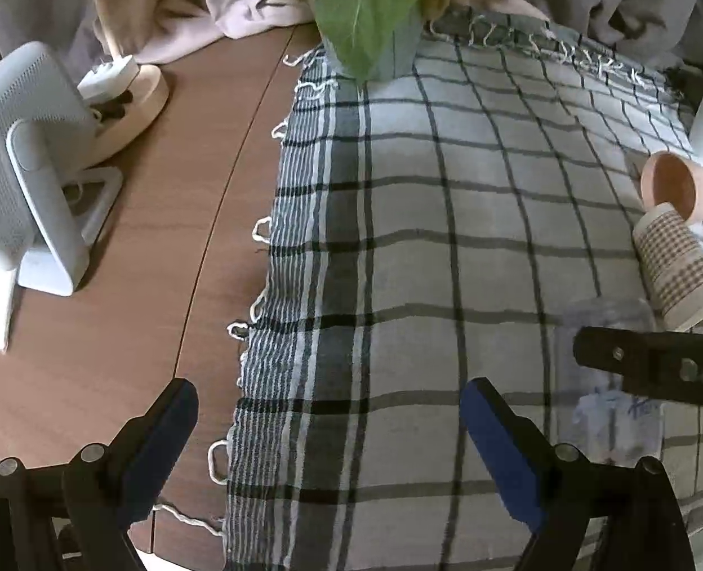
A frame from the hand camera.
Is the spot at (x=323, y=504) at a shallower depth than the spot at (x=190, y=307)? yes
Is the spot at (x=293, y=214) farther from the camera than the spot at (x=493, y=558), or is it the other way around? the spot at (x=293, y=214)
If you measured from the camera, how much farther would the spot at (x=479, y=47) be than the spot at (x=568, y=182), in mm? 98 mm
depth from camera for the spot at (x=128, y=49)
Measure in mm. 357 mm
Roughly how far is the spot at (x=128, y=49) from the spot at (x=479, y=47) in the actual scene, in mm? 514 mm
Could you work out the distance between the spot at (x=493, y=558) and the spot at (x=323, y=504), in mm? 113 mm
